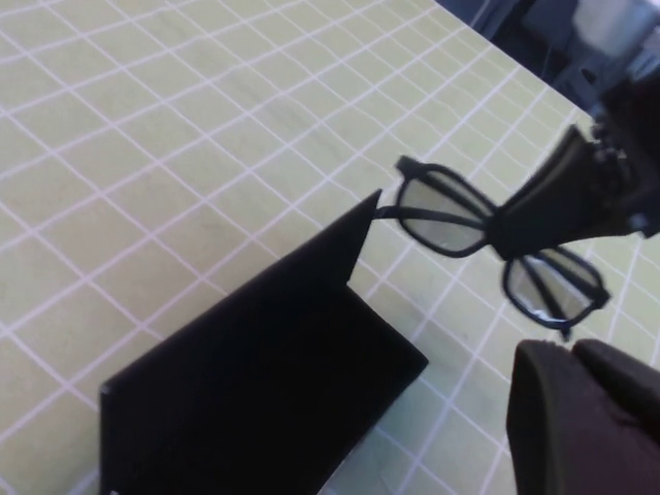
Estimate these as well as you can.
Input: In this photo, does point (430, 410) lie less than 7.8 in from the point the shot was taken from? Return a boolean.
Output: False
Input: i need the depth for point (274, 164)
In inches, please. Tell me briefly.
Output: About 17.0 in.
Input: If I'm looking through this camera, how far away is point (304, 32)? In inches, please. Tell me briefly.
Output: I'd say 21.9 in.
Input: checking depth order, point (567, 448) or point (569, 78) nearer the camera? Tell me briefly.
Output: It looks like point (567, 448) is nearer.
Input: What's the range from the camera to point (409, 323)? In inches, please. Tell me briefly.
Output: 15.7 in.
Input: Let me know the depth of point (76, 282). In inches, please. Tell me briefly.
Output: 12.6 in from the camera.
